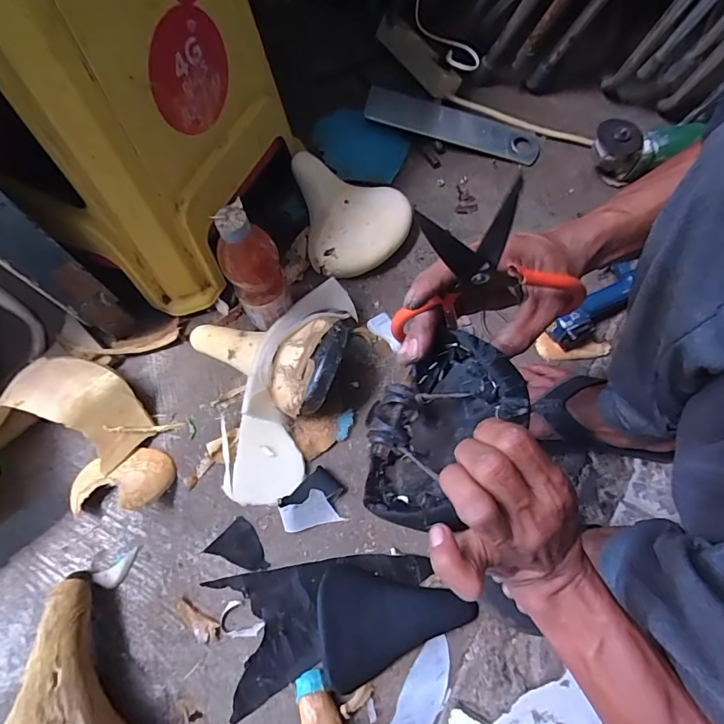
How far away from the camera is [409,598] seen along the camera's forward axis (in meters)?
0.534

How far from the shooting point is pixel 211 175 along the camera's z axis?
55.5cm

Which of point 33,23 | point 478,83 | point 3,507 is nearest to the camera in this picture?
point 33,23

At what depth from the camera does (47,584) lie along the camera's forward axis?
1.760 feet

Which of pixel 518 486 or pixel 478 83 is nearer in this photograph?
pixel 518 486

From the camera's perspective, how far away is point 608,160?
72.6cm

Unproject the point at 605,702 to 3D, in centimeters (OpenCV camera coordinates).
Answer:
(15.2, 21.2, 28.0)

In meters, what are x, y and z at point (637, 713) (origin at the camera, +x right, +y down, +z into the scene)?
(0.167, 0.212, 0.271)

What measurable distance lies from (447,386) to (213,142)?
0.431 meters

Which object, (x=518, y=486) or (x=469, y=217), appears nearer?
(x=518, y=486)

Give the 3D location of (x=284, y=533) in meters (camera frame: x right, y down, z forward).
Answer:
(-0.097, 0.215, 0.564)

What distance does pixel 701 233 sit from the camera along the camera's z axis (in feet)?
0.955

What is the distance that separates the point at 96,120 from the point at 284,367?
31.2 centimetres

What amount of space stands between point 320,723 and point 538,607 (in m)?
0.318

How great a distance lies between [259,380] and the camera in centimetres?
56.2

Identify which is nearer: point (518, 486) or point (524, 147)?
point (518, 486)

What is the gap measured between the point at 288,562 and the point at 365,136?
0.682 meters

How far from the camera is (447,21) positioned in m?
0.850

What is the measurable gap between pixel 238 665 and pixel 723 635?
481mm

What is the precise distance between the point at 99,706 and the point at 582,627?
469 millimetres

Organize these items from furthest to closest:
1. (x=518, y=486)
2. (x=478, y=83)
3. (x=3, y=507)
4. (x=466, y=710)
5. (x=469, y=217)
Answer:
(x=478, y=83) → (x=469, y=217) → (x=3, y=507) → (x=466, y=710) → (x=518, y=486)

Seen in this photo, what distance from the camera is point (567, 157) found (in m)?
0.793

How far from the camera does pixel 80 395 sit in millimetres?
547
